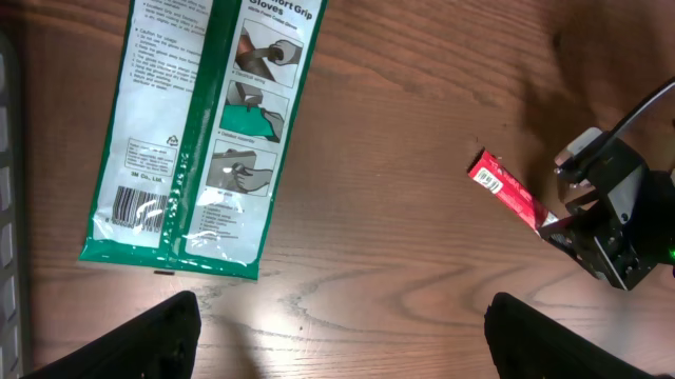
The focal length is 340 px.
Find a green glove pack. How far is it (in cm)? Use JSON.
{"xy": [214, 66], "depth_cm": 26.0}
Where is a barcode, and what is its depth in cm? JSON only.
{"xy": [139, 205], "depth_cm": 26.5}
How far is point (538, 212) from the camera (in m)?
0.40
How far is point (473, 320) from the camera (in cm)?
41.5
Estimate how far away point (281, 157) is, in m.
0.29
